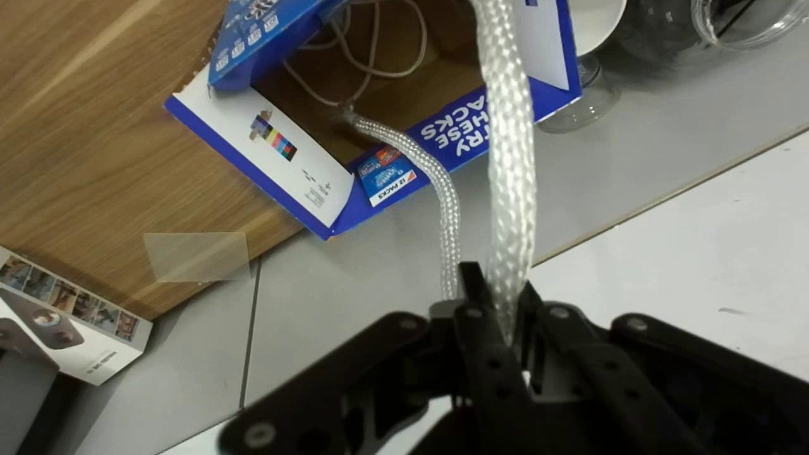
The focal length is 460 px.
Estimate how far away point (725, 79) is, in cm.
48.4
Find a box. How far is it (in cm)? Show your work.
Location: (66, 329)
Edge pixels: (40, 362), (78, 286)
Apparent span = √((78 − 40)² + (362 − 286)²) = 85 px
True span ≈ 12.5 cm
Depth = focal length × true span / apparent span = 460 × 12.5 / 85 = 67.6 cm
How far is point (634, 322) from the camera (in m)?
0.120
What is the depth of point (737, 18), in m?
0.507
